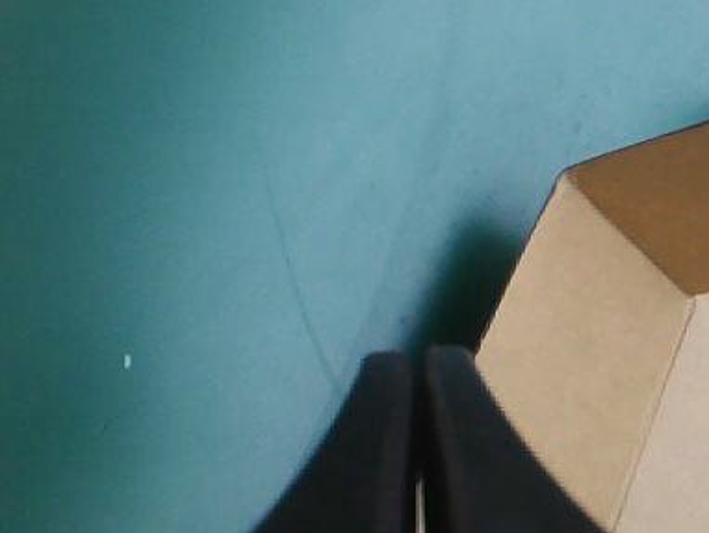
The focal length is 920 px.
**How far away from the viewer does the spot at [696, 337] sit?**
It's about 38.3 cm away.

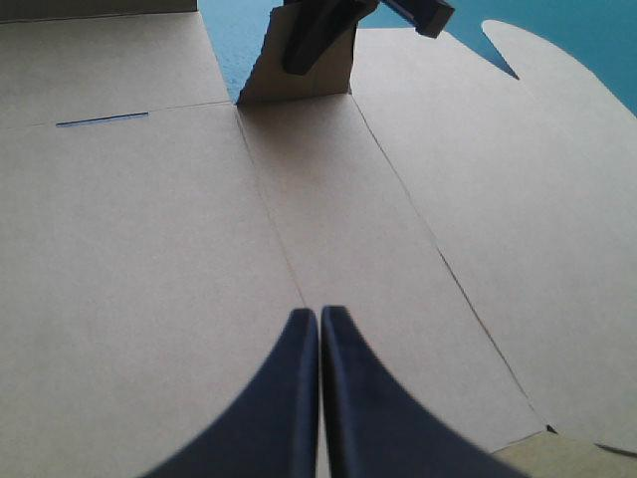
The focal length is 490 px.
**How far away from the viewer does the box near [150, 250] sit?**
It's about 32.6 cm away.

